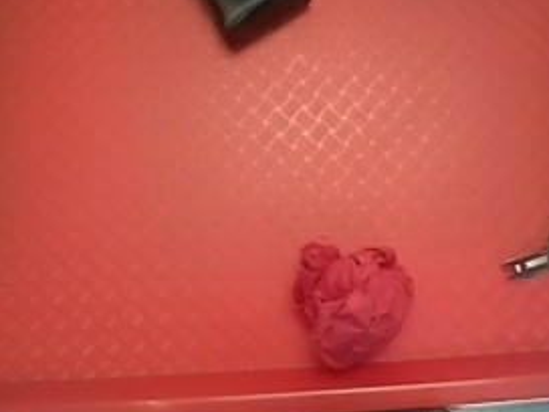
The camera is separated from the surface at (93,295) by 0.302 metres.
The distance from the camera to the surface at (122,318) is 0.300 metres.
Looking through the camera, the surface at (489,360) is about 0.285 metres away.
